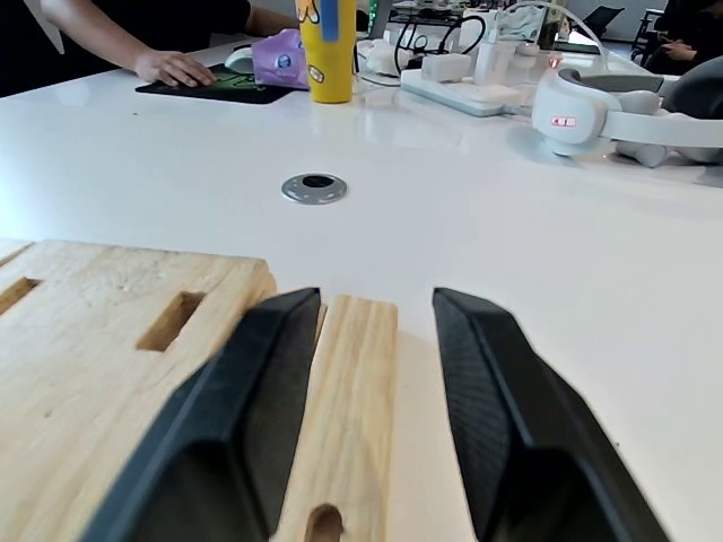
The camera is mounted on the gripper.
<question>Give me the depth of the spot at <98, 34>. Give it in cm.</question>
<answer>61.2</answer>
<question>Does the spot at <550, 149> appear closer to the camera than the spot at <548, 229> in this picture? Yes or no?</question>
<answer>no</answer>
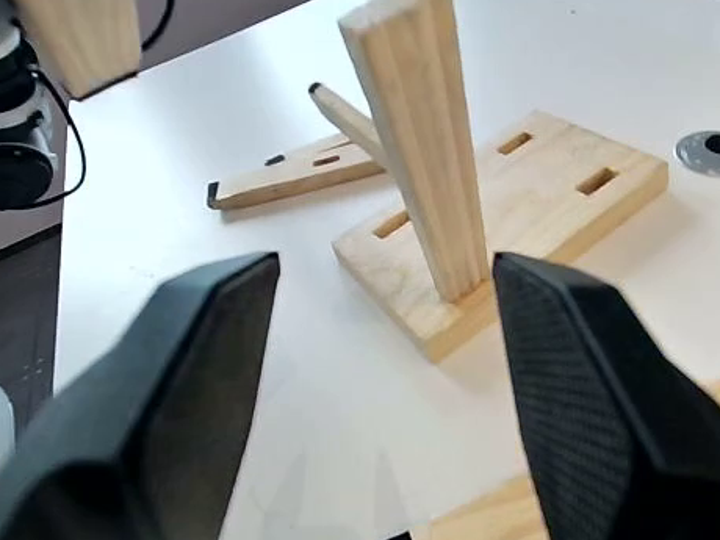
<question>Give me the depth of the spot at <409, 285>. Give it in cm.</question>
<answer>34.2</answer>
<question>Does the spot at <475, 279> appear closer to the camera than the spot at <694, 194> in this picture? Yes or no?</question>
<answer>yes</answer>
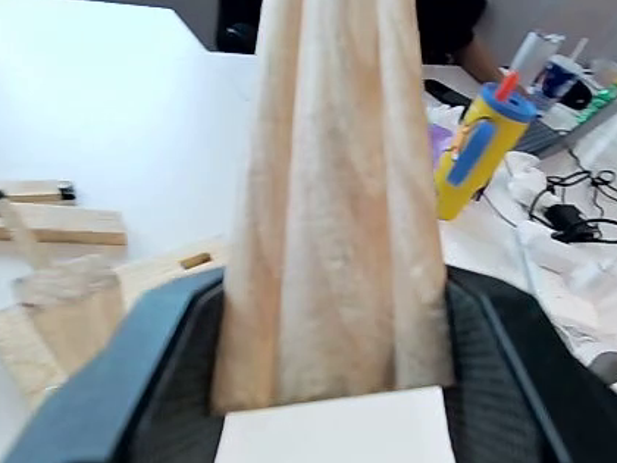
<question>Give me the depth of the spot at <415, 105>. Give it in cm.</question>
<answer>9.5</answer>
<question>Does the spot at <55, 271> appear closer to the camera than the spot at <168, 293> in this picture? Yes or no?</question>
<answer>no</answer>
